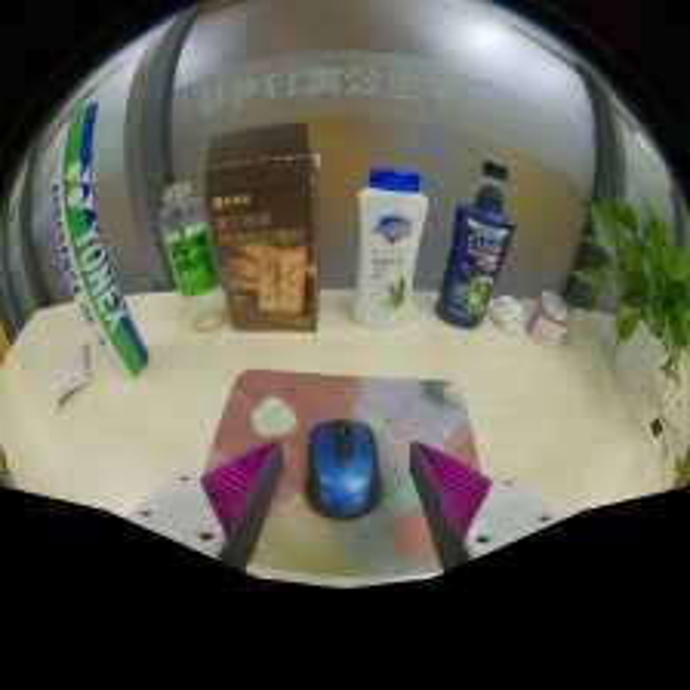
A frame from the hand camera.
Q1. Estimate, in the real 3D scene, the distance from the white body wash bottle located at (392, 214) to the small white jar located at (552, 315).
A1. Around 0.28 m.

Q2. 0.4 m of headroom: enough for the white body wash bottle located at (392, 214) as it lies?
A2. Yes.

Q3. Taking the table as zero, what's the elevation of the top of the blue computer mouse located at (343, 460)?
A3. Around 0.04 m.

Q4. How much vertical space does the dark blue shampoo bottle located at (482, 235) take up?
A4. Around 0.20 m.

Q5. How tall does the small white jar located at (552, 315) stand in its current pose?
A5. Around 0.07 m.

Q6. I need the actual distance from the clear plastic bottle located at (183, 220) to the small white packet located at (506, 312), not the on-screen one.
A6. Around 0.46 m.

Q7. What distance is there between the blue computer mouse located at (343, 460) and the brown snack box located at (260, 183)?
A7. Around 0.26 m.

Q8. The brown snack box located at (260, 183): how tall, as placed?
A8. Around 0.25 m.

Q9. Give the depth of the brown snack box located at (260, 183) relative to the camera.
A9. Around 0.22 m.

